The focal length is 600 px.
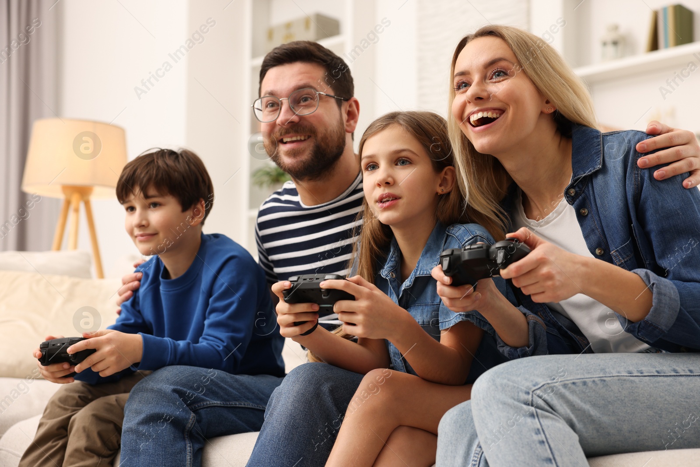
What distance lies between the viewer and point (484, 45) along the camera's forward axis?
1.16 meters

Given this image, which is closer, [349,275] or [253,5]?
[349,275]

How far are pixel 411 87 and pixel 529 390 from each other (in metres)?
2.47

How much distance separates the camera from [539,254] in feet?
2.78

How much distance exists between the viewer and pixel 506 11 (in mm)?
2732

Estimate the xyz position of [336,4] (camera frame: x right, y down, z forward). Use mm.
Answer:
(-81, -1345, 3533)

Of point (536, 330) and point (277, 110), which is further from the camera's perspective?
point (277, 110)

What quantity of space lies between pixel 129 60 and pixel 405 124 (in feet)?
10.2

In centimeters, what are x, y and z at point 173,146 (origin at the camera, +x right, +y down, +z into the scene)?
(-103, -50, 348)

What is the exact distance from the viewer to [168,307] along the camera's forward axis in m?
1.56

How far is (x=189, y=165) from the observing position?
1652 millimetres

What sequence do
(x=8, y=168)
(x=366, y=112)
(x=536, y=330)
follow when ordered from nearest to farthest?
(x=536, y=330)
(x=366, y=112)
(x=8, y=168)

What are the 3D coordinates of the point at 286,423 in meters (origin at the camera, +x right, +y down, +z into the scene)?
(-0.12, 0.34, 1.09)

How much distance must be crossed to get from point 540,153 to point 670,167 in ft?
0.79

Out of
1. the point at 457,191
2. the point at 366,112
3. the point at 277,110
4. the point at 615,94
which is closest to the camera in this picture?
the point at 457,191

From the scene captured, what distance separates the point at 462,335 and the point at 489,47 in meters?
0.56

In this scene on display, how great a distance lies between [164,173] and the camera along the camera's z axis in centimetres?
159

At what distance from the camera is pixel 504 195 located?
1283mm

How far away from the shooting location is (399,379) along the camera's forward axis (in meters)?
1.10

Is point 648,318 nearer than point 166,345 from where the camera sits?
Yes

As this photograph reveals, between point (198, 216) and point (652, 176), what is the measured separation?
1.11 m

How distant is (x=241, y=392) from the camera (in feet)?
4.42

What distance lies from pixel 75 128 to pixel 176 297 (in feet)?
5.85
